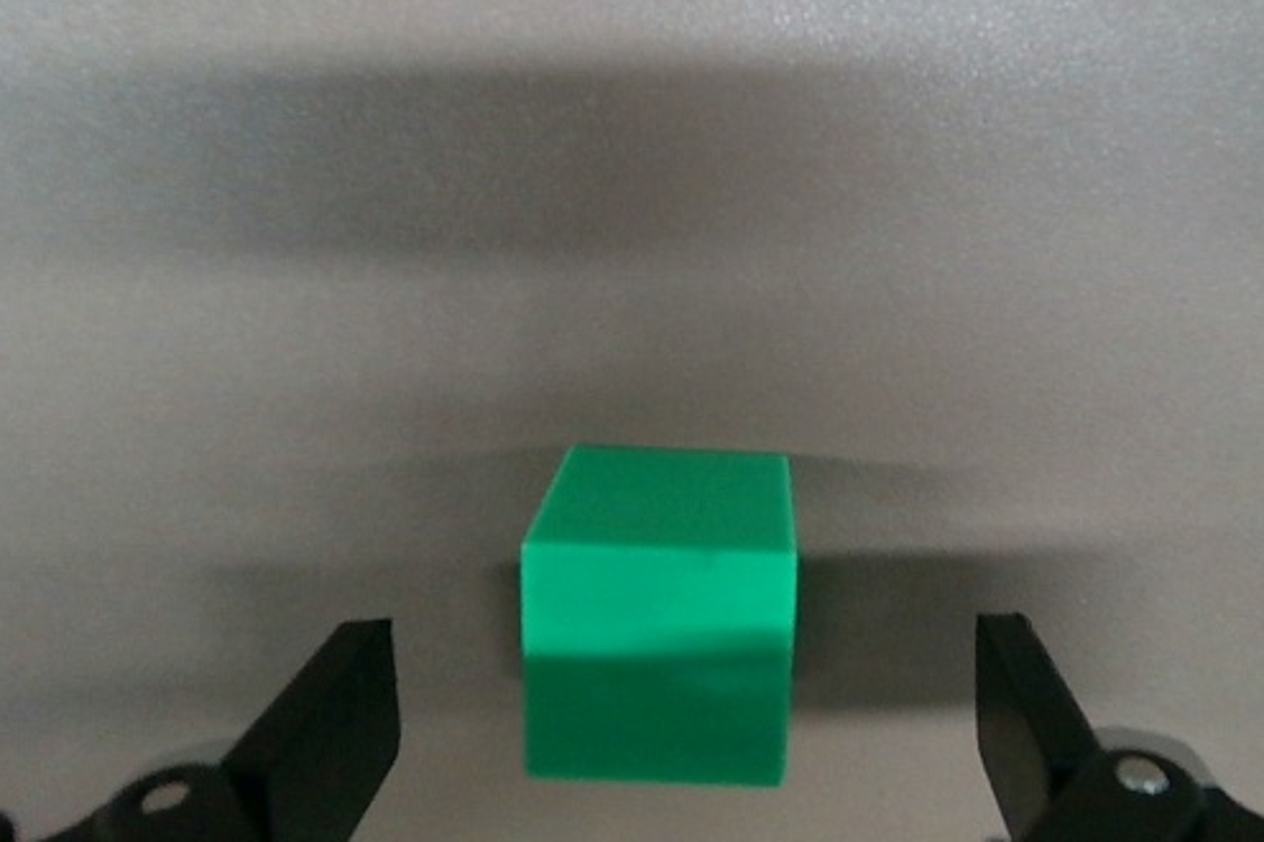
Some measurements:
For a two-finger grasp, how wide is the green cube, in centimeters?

Roughly 3.5 cm

